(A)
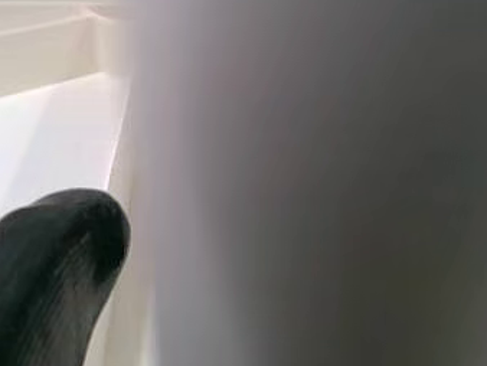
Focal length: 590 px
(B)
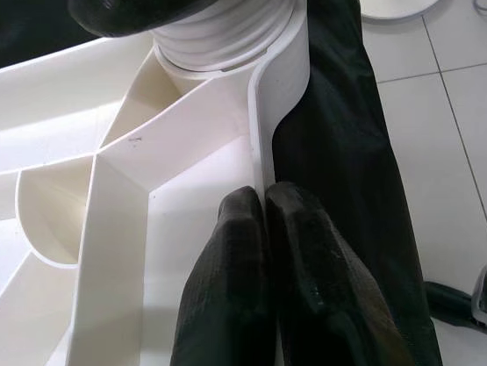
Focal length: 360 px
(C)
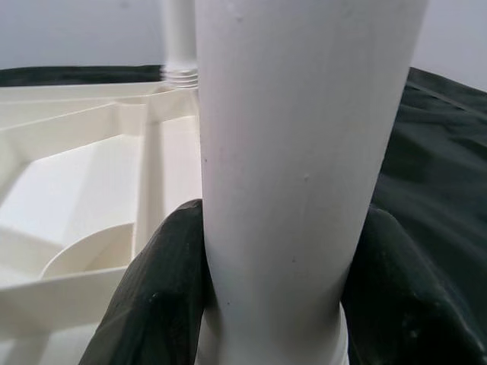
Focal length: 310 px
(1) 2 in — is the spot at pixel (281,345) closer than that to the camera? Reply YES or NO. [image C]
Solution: NO.
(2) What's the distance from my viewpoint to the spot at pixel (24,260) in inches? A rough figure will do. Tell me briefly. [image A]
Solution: Approximately 3 in.
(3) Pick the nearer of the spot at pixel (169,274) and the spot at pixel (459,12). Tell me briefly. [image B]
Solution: The spot at pixel (169,274).
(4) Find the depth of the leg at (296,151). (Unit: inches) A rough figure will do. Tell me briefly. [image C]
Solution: 2 in, roughly.
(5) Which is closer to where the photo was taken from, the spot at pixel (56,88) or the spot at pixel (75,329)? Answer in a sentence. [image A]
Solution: The spot at pixel (75,329) is closer to the camera.
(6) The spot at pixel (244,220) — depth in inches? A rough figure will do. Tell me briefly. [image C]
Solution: Estimated at 2 in.
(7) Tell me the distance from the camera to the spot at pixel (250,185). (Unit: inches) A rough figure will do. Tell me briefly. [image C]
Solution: Looks like 2 in.
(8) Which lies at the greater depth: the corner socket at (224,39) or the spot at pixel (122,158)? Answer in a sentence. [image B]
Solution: The spot at pixel (122,158), it's more distant.
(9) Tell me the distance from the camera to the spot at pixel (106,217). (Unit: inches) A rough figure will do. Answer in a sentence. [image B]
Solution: That's 5 in.
